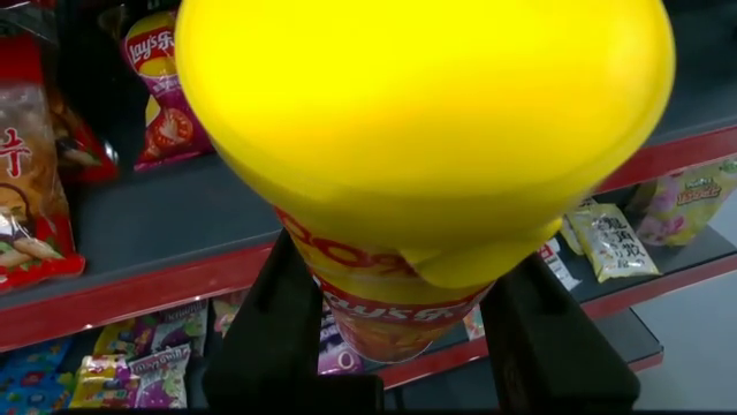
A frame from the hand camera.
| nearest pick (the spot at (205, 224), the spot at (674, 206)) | The spot at (205, 224) |
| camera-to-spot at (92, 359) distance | 710 millimetres |
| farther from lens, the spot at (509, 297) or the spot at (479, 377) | The spot at (479, 377) |
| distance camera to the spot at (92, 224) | 400 millimetres |
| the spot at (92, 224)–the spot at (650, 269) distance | 971 millimetres |
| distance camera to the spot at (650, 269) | 778 millimetres |
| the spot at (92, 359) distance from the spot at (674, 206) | 1196 millimetres |
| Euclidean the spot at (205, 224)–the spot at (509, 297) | 361 millimetres |
